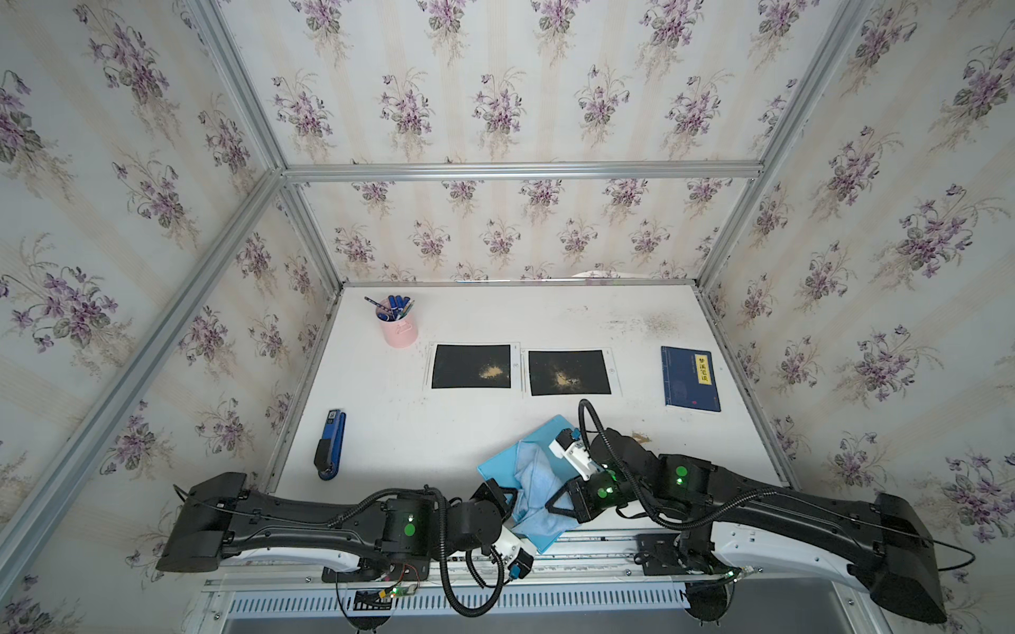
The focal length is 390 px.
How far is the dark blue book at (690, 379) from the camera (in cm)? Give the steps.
True span ≈ 13.5 cm
Endpoints: (663, 379), (716, 379)
Span in pixels = 716 - 663 = 53 px
Distance = focal length · true span / span in pixels = 390 · 13.5 / 53 = 99.3 cm
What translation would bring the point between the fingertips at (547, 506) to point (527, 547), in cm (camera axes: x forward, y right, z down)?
-6.2, -3.9, 3.7
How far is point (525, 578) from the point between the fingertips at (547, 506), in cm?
12.2
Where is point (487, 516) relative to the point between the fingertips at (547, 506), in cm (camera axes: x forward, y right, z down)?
-15.8, -10.1, -6.2
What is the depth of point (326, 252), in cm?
116.1
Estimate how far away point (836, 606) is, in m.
0.717
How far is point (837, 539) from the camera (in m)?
0.451
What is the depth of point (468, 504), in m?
0.540
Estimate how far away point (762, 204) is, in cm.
101.5
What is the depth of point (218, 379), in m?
0.781
